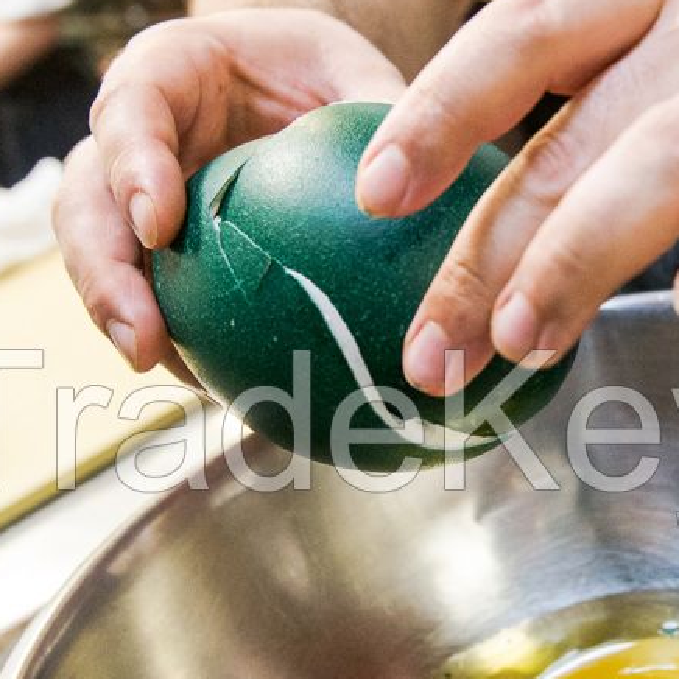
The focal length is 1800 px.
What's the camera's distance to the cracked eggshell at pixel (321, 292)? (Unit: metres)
0.40 m
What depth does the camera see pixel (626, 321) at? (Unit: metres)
0.52 m
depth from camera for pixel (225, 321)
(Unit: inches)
16 in
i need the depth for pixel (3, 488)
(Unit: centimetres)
67 cm
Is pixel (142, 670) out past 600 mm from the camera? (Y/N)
N
